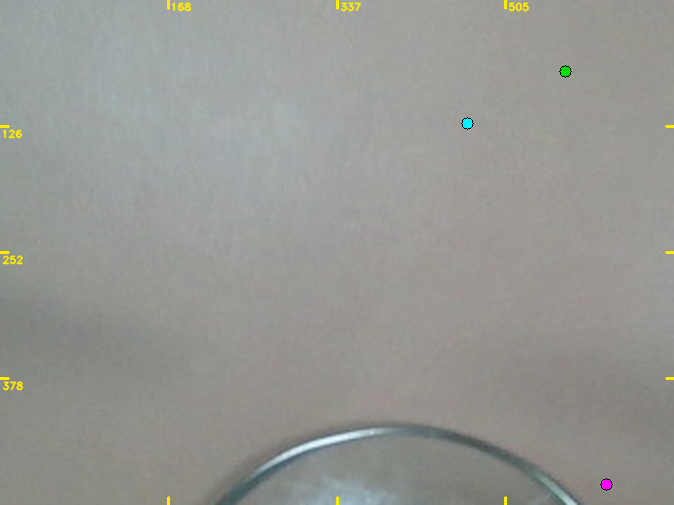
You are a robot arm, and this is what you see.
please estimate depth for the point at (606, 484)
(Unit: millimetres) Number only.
388
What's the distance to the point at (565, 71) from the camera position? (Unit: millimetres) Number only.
389
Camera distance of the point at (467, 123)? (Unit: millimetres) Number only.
395
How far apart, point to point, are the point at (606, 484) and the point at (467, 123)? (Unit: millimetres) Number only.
188
